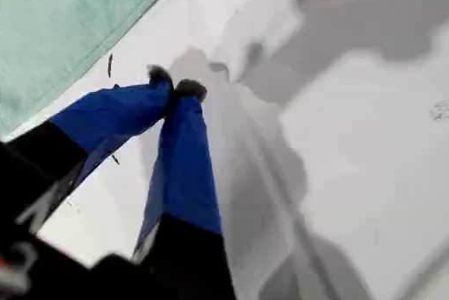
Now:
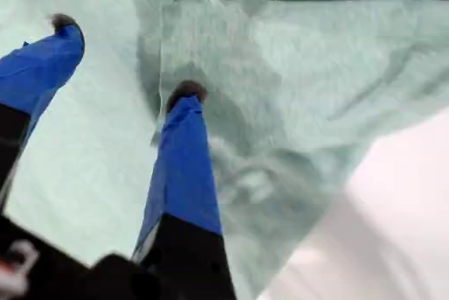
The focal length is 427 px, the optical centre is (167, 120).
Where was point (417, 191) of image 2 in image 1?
out of view
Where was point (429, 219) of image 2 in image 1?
out of view
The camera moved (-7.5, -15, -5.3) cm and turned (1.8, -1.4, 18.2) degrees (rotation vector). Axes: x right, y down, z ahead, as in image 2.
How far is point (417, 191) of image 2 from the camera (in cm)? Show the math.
In image 1: out of view, so can't triangulate
Depth ~ 18.9 cm
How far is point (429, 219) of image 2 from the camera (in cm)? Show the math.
In image 1: out of view, so can't triangulate
Depth ~ 19.1 cm
